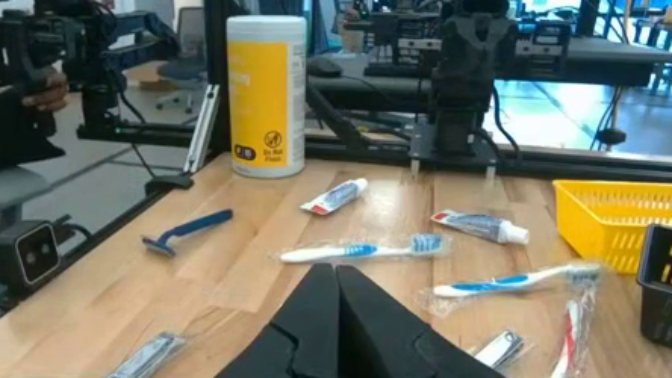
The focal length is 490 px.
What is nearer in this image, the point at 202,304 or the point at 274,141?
the point at 202,304

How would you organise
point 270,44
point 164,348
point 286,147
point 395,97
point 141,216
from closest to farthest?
1. point 164,348
2. point 141,216
3. point 270,44
4. point 286,147
5. point 395,97

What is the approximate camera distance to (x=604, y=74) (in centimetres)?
105.0

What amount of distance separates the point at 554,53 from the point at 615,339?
1.037 ft

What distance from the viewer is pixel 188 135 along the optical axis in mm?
809

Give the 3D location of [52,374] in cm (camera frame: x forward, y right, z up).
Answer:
(31.4, -19.3, -12.6)

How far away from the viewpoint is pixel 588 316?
403mm

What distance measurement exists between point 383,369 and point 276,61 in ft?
1.97

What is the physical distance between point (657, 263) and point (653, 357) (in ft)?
0.35

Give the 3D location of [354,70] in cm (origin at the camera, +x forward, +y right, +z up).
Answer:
(120.3, 4.2, 28.7)

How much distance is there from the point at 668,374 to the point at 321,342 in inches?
15.08

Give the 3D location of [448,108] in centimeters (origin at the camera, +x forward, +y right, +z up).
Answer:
(73.3, 16.2, 11.7)

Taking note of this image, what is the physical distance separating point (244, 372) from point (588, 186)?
0.58 meters

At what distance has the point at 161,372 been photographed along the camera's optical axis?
12.64 inches

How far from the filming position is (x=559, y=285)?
1.500ft

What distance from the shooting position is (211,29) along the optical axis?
0.72 m

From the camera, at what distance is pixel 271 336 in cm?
7.0

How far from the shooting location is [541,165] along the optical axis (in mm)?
739

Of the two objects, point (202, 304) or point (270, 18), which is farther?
point (270, 18)

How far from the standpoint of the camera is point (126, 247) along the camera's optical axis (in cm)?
48.3

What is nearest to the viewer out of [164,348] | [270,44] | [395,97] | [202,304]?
[164,348]

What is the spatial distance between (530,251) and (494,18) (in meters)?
0.26

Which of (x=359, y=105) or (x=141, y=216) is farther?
(x=359, y=105)
